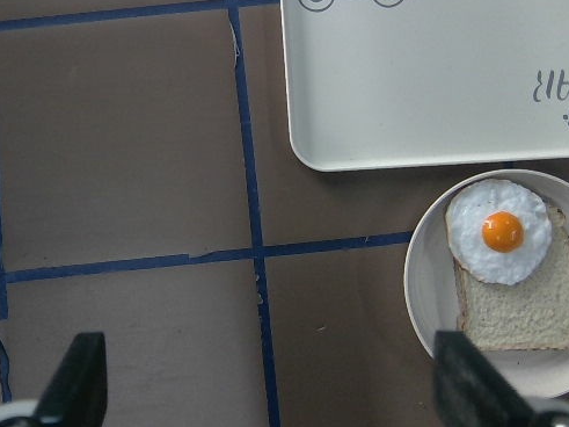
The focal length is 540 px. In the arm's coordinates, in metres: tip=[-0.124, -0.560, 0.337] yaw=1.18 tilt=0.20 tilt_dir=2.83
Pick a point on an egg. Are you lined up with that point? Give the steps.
Egg: pixel (500, 226)
Spot straight below the gripper: (243, 248)
Offset right in the image ~ 0.219 m
Offset up in the image ~ 0.019 m
Image right, in the arm's axes = (cos(yaw), sin(yaw)) = (cos(1.18), sin(1.18)) = (0.381, 0.925)
Image up, in the arm's axes = (-sin(yaw), cos(yaw)) = (-0.925, 0.381)
Move = offset right * image right + offset up * image up = 0.219 * (0.381, 0.925) + 0.019 * (-0.925, 0.381) = (0.066, 0.210) m
Target = tip + move = (-0.124, -0.560) + (0.066, 0.210) = (-0.058, -0.350) m
Distance to move = sqrt(0.066**2 + 0.210**2) = 0.220 m
Lined up (within 0.02 m)? 0.220 >= 0.02, so no
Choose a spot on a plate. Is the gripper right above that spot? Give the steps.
Plate: pixel (546, 374)
Spot straight below the gripper: (243, 248)
Offset right in the image ~ 0.265 m
Offset up in the image ~ -0.111 m
Image right, in the arm's axes = (cos(yaw), sin(yaw)) = (cos(1.18), sin(1.18)) = (0.381, 0.925)
Image up, in the arm's axes = (-sin(yaw), cos(yaw)) = (-0.925, 0.381)
Move = offset right * image right + offset up * image up = 0.265 * (0.381, 0.925) + (-0.111) * (-0.925, 0.381) = (0.204, 0.203) m
Target = tip + move = (-0.124, -0.560) + (0.204, 0.203) = (0.080, -0.357) m
Distance to move = sqrt(0.204**2 + 0.203**2) = 0.288 m
Lined up (within 0.02 m)? 0.288 >= 0.02, so no
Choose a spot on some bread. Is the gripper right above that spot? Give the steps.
Bread: pixel (535, 313)
Spot straight below the gripper: (243, 248)
Offset right in the image ~ 0.255 m
Offset up in the image ~ -0.057 m
Image right, in the arm's axes = (cos(yaw), sin(yaw)) = (cos(1.18), sin(1.18)) = (0.381, 0.925)
Image up, in the arm's axes = (-sin(yaw), cos(yaw)) = (-0.925, 0.381)
Move = offset right * image right + offset up * image up = 0.255 * (0.381, 0.925) + (-0.057) * (-0.925, 0.381) = (0.150, 0.214) m
Target = tip + move = (-0.124, -0.560) + (0.150, 0.214) = (0.026, -0.346) m
Distance to move = sqrt(0.150**2 + 0.214**2) = 0.261 m
Lined up (within 0.02 m)? 0.261 >= 0.02, so no
